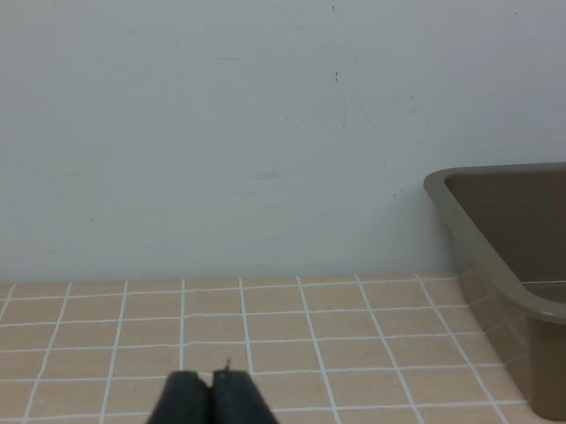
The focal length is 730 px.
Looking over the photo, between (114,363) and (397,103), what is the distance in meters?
0.29

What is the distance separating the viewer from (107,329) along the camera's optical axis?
530 millimetres

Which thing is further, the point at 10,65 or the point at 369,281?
the point at 369,281

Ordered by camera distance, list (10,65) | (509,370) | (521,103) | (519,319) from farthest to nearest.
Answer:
(521,103) > (10,65) > (509,370) > (519,319)

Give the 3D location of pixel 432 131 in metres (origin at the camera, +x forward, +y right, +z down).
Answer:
(0.582, 0.114, -0.061)

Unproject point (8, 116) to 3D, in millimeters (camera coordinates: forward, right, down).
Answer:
(544, -211, -74)

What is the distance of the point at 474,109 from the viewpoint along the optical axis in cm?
57.8

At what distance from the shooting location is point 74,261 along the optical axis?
0.60 meters

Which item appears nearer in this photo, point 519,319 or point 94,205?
point 519,319

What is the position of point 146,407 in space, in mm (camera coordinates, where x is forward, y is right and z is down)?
(444, -85, 123)

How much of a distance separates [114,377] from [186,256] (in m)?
0.15

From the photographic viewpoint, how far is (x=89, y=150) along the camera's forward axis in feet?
1.84

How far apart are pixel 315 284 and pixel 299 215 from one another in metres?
0.06

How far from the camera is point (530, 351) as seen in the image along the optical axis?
16.62 inches

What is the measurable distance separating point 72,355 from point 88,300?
0.253 feet

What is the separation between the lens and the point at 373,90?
56.5cm

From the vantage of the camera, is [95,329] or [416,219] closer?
[95,329]

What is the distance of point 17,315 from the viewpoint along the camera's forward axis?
546mm

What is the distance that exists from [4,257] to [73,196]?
0.274 ft

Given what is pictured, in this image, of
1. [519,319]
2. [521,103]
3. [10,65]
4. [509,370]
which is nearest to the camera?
[519,319]

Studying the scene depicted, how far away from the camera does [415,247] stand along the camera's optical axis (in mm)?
621

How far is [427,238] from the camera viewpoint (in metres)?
0.62

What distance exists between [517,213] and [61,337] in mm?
356
